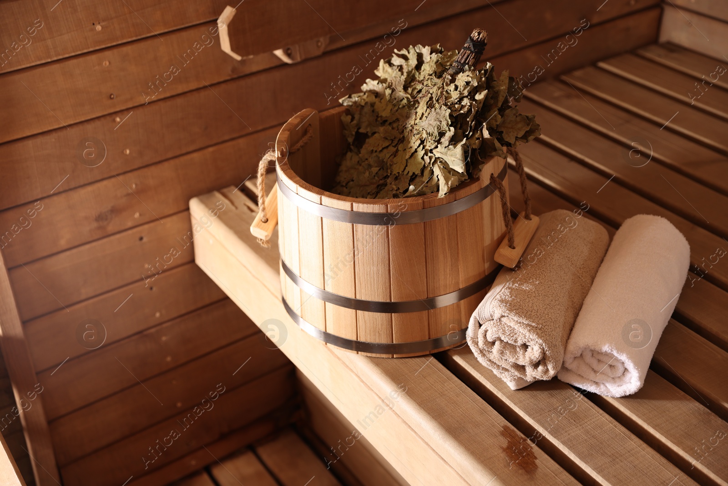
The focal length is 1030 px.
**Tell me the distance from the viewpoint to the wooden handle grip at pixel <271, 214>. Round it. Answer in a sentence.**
The camera is 1.7 meters from the wooden handle grip at pixel <271, 214>.

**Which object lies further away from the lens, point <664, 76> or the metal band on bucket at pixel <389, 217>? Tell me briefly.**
Farther: point <664, 76>

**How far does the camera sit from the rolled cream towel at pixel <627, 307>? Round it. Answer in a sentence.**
That's 1.5 meters.

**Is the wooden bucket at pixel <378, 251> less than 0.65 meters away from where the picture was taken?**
No

